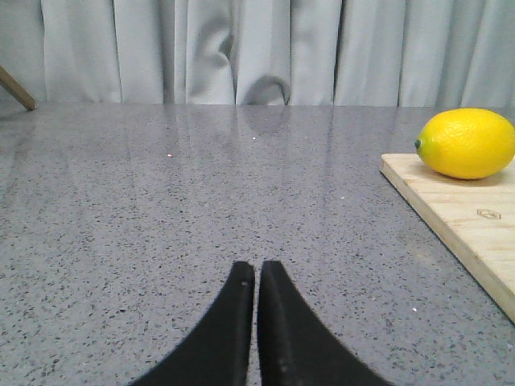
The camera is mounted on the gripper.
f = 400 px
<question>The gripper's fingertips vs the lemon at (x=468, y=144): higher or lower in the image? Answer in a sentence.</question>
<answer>In the image, the gripper's fingertips appear lower than the lemon at (x=468, y=144).</answer>
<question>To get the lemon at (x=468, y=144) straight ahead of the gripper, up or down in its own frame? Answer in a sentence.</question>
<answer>To aim directly at the lemon at (x=468, y=144), the end effector must shift, in its own frame, down.</answer>
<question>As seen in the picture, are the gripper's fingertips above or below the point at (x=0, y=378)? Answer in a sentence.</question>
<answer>The gripper's fingertips appear above the point at (x=0, y=378) in the picture.</answer>
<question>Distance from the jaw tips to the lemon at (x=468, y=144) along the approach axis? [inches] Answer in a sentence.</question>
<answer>Counting only the direction the gripper points, the lemon at (x=468, y=144) is ahead of the jaw tips by 9.0 inches.</answer>
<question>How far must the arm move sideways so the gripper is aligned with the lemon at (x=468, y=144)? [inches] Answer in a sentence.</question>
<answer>Centering the tool tip on the lemon at (x=468, y=144) calls for a sideways translation of 7.2 inches to the right.</answer>
